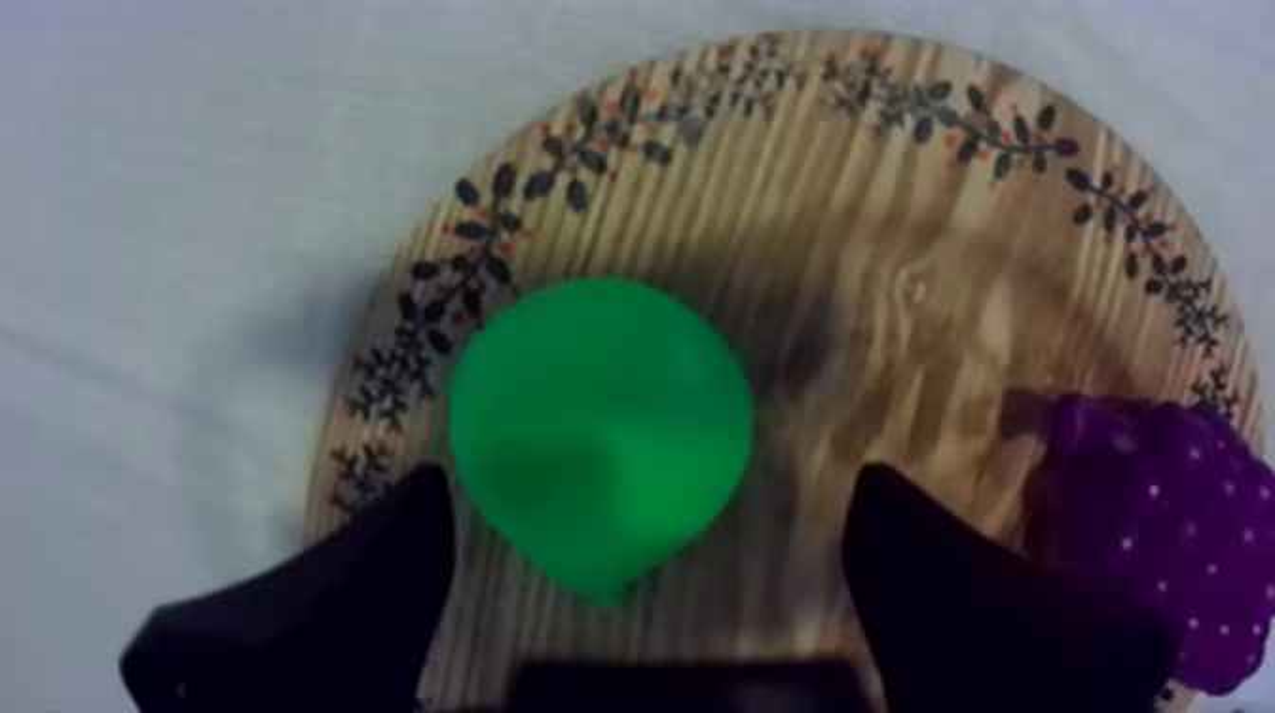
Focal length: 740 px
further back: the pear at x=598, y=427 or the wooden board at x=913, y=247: The wooden board.
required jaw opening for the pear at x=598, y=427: 7 cm.
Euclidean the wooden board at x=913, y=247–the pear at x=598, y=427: 11 cm.
